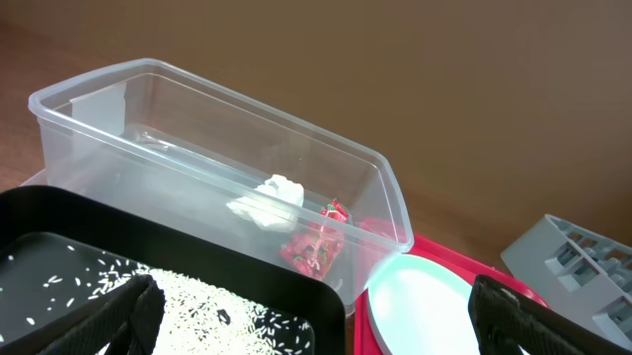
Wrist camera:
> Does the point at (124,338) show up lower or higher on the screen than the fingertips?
In the photo, the point at (124,338) appears lower than the fingertips.
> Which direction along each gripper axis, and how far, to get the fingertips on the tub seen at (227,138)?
Shift 0.115 metres left, 0.064 metres down and 0.323 metres forward.
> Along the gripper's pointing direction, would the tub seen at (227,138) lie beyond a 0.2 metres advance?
yes
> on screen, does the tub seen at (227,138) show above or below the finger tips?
In the picture, the tub seen at (227,138) is above the finger tips.
